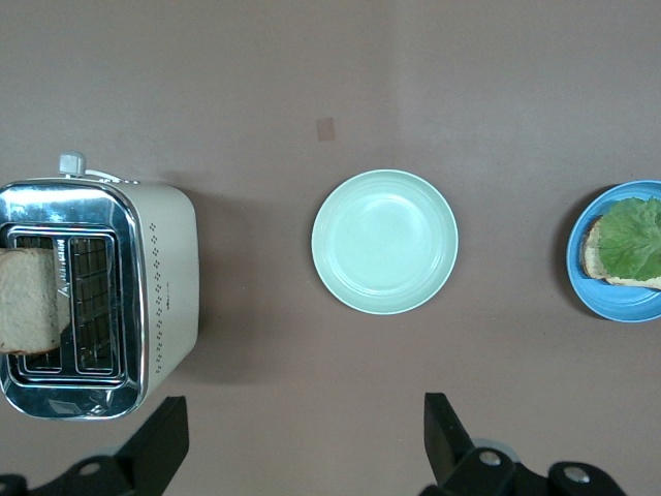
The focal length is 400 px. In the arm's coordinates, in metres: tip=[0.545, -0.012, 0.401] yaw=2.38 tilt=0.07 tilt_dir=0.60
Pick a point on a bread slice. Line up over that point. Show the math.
Bread slice: at (28, 293)
Going straight down, the gripper lands at: (330, 253)
Gap right in the picture ≈ -0.282 m
Gap up in the picture ≈ -0.005 m
Picture right, in the arm's axes = (cos(yaw), sin(yaw)) = (cos(2.38), sin(2.38)) = (-0.724, 0.690)
Picture up, in the arm's axes = (-sin(yaw), cos(yaw)) = (-0.690, -0.724)
Move = gap right × picture right + gap up × picture up = -0.282 × (-0.724, 0.690) + (-0.005) × (-0.690, -0.724) = (0.208, -0.191) m
Target = tip + move = (0.545, -0.012) + (0.208, -0.191) = (0.753, -0.203) m
Length of the move = √(0.208² + (-0.191)²) = 0.282 m
Already lined up (within 0.02 m)? 0.282 ≥ 0.02, so no
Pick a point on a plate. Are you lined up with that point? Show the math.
Plate: at (384, 231)
Going straight down, the gripper lands at: (330, 253)
Gap right in the picture ≈ 0.076 m
Gap up in the picture ≈ 0.028 m
Picture right, in the arm's axes = (cos(yaw), sin(yaw)) = (cos(2.38), sin(2.38)) = (-0.724, 0.690)
Picture up, in the arm's axes = (-sin(yaw), cos(yaw)) = (-0.690, -0.724)
Move = gap right × picture right + gap up × picture up = 0.076 × (-0.724, 0.690) + 0.028 × (-0.690, -0.724) = (-0.074, 0.032) m
Target = tip + move = (0.545, -0.012) + (-0.074, 0.032) = (0.471, 0.020) m
Length of the move = √((-0.074)² + 0.032²) = 0.081 m
Lined up (within 0.02 m)? 0.081 ≥ 0.02, so no
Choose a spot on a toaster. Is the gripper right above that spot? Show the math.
Toaster: at (120, 237)
Going straight down, the gripper lands at: (330, 253)
Gap right in the picture ≈ -0.197 m
Gap up in the picture ≈ 0.046 m
Picture right, in the arm's axes = (cos(yaw), sin(yaw)) = (cos(2.38), sin(2.38)) = (-0.724, 0.690)
Picture up, in the arm's axes = (-sin(yaw), cos(yaw)) = (-0.690, -0.724)
Move = gap right × picture right + gap up × picture up = -0.197 × (-0.724, 0.690) + 0.046 × (-0.690, -0.724) = (0.111, -0.169) m
Target = tip + move = (0.545, -0.012) + (0.111, -0.169) = (0.656, -0.181) m
Length of the move = √(0.111² + (-0.169)²) = 0.202 m
Lined up (within 0.02 m)? 0.202 ≥ 0.02, so no
